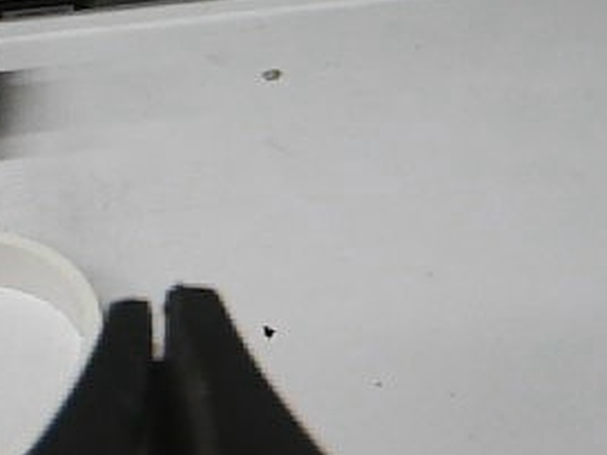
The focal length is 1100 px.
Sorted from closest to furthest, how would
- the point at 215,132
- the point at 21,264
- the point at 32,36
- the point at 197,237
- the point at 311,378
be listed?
the point at 311,378
the point at 21,264
the point at 197,237
the point at 215,132
the point at 32,36

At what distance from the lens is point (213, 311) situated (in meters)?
0.107

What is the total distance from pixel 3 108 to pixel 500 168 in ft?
0.725

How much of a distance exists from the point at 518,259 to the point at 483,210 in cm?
2.9

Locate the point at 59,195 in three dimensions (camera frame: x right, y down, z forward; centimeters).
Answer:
(-9.8, -1.2, 43.9)

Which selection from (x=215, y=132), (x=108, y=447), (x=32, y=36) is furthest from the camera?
(x=32, y=36)

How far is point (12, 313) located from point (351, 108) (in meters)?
0.177

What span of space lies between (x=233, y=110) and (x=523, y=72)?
12.9 cm

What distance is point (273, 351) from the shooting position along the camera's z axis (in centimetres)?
36.7

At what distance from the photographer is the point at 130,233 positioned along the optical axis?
1.371 ft

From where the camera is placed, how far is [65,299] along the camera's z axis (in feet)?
1.235

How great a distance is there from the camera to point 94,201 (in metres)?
0.434

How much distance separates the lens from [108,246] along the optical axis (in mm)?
412

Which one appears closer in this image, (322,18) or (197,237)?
(197,237)

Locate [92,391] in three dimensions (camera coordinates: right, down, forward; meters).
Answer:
(-0.017, 0.014, 0.092)

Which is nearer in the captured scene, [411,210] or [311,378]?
[311,378]

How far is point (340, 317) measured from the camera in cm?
37.8

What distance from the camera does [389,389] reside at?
35.3 cm

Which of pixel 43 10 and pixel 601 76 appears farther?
pixel 43 10

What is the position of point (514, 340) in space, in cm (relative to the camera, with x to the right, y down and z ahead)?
(6.6, 3.4, 36.9)

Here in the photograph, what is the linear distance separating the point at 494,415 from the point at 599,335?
0.162ft

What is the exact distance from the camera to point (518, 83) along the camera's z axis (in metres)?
0.492

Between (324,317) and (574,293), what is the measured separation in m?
0.082
